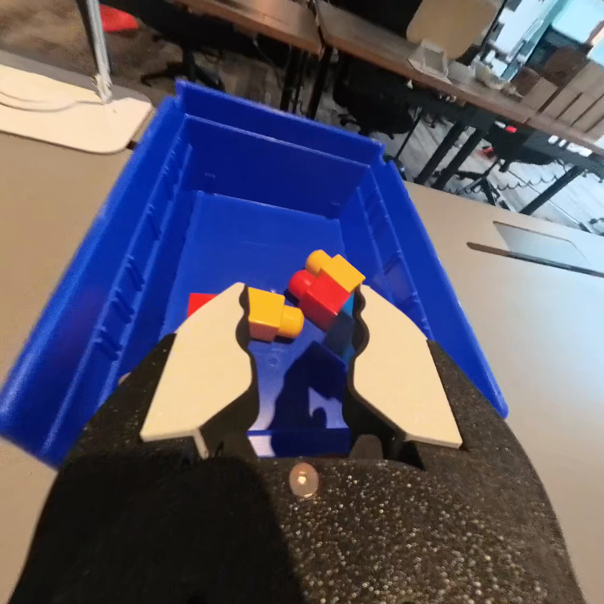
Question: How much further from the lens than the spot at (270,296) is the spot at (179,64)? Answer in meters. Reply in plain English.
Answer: About 1.606 meters.

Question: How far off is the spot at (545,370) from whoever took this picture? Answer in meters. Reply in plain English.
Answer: That's 0.340 meters.

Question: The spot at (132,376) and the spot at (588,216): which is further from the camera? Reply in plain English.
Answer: The spot at (588,216) is farther.

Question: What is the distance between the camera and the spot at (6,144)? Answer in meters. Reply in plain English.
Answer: That's 0.262 meters.

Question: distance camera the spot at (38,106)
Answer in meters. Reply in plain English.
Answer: Looks like 0.294 meters.

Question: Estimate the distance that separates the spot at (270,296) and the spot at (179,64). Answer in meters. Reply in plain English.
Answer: ~2.490 meters

